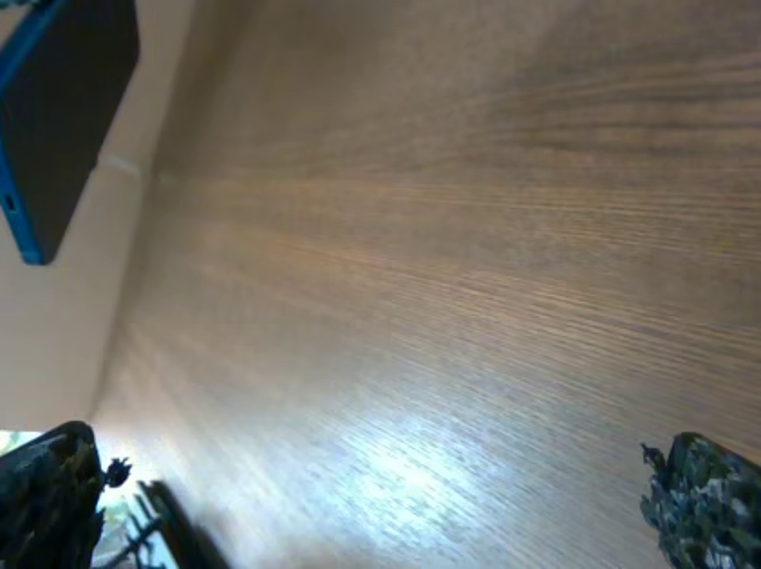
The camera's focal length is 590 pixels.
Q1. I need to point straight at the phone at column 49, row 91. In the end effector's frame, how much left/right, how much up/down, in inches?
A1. The gripper should go 4.7 inches to the left and 1.4 inches up.

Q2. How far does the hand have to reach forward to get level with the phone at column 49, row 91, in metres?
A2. 0.134 metres.

